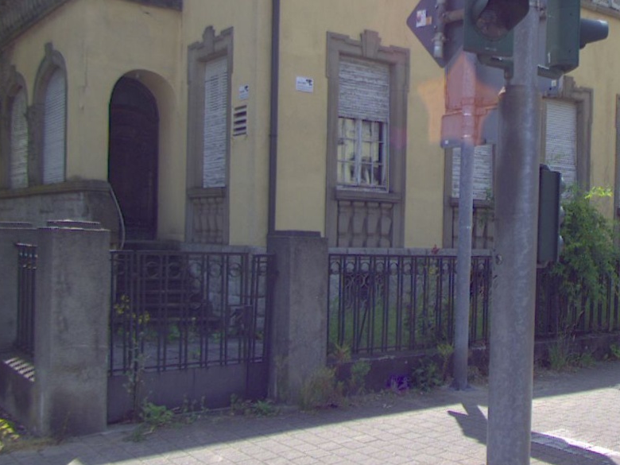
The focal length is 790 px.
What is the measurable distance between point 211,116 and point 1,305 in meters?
6.01

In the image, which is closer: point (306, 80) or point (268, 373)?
point (268, 373)

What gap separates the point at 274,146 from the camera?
37.0 feet

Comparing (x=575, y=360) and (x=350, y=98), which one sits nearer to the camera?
(x=575, y=360)

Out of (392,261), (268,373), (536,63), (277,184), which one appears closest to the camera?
(536,63)

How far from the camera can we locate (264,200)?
11.4 meters

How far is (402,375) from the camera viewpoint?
751 cm

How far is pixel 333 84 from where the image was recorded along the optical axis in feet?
39.3

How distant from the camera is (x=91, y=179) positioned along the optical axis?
12752 mm

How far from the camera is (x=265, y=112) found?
11.3 meters

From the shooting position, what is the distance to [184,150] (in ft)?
43.6

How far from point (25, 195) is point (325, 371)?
1011cm

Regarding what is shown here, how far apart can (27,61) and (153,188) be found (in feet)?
11.9

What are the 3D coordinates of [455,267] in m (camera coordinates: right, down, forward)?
(2.48, 0.57, 13.17)

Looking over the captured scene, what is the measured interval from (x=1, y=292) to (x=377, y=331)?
4239 millimetres

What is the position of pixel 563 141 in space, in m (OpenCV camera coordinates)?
(4.98, -1.73, 15.08)

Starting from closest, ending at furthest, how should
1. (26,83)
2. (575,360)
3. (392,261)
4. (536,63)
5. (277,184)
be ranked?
(536,63) < (392,261) < (575,360) < (277,184) < (26,83)

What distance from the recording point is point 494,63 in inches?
146

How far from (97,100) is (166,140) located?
1479mm

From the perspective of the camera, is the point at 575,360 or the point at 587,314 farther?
the point at 587,314

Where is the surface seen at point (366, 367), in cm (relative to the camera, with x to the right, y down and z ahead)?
(52, 119, 718)

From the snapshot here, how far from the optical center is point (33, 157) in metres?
15.1

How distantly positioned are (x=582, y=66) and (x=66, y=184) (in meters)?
10.5
